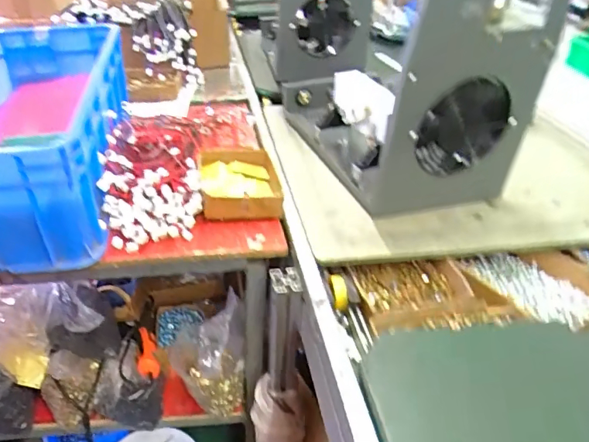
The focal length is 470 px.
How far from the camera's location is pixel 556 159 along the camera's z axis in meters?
1.084

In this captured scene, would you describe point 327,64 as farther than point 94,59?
Yes

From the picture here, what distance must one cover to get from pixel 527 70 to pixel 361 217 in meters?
0.305

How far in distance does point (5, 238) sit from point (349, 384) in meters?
0.505

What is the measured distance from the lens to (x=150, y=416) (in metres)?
0.944

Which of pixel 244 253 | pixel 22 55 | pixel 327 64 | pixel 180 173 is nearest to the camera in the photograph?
pixel 244 253

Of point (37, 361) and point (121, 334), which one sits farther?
point (121, 334)

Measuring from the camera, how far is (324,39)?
48.22 inches

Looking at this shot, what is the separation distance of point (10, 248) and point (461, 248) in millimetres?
655

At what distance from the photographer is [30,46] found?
980 millimetres

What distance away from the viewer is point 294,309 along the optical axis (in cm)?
68.2

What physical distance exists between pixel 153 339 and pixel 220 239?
0.386m

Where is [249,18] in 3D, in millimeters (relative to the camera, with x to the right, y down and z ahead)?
(-189, -804, 1918)

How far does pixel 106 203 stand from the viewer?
0.728 meters

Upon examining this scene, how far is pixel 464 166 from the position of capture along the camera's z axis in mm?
809

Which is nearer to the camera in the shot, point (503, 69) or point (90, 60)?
point (503, 69)

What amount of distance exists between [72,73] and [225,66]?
1.488 feet

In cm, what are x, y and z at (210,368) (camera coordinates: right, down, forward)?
(-14.6, 25.5, 79.0)

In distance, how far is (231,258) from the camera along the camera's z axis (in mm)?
720

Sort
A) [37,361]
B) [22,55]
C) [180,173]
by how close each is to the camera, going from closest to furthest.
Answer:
[180,173] < [37,361] < [22,55]

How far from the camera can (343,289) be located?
2.187ft

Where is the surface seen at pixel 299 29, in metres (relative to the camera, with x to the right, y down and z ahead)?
(0.004, -0.466, 1.187)

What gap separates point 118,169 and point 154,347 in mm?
415
